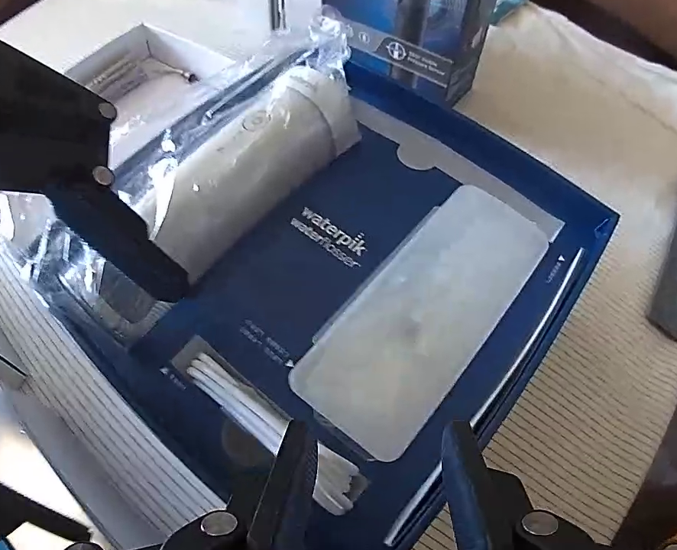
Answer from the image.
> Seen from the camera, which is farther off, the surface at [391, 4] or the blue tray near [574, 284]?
The surface at [391, 4], by depth.
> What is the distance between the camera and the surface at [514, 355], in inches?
It's about 6.5 inches away.
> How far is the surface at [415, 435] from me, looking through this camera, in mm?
Roughly 152 millimeters.
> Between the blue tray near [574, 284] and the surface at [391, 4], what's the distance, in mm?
They're about 230 millimeters apart.
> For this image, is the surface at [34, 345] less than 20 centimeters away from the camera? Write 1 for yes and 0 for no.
0
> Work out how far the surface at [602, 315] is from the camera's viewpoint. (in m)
Maybe 0.258 meters.
